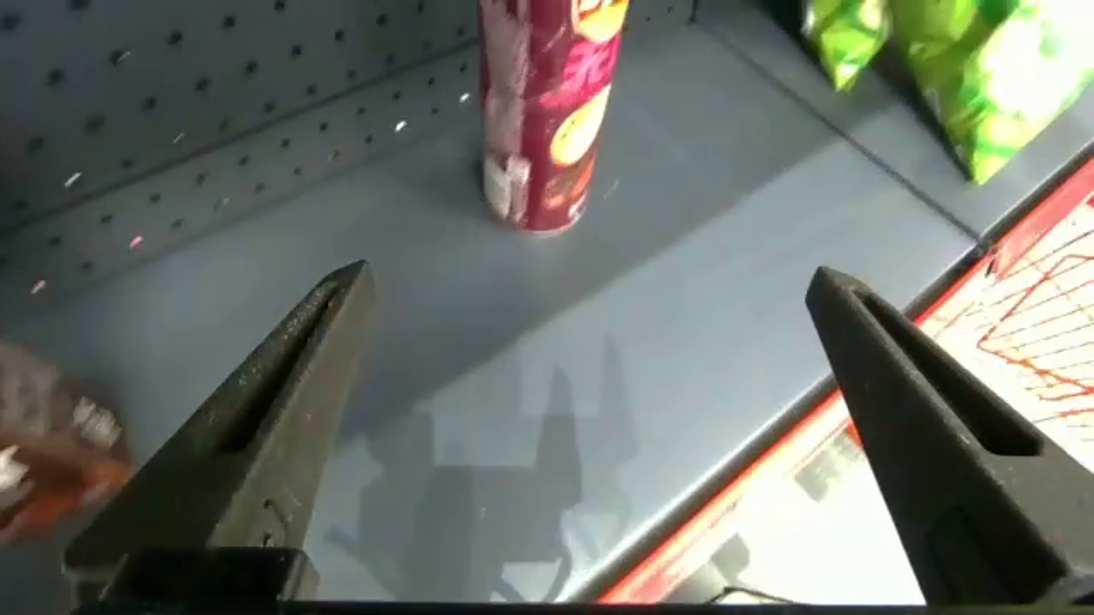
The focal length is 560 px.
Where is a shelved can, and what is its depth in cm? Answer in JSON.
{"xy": [549, 40], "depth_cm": 22.3}
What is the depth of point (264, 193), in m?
0.318
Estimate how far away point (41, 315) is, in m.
0.277
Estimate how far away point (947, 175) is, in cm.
39.9
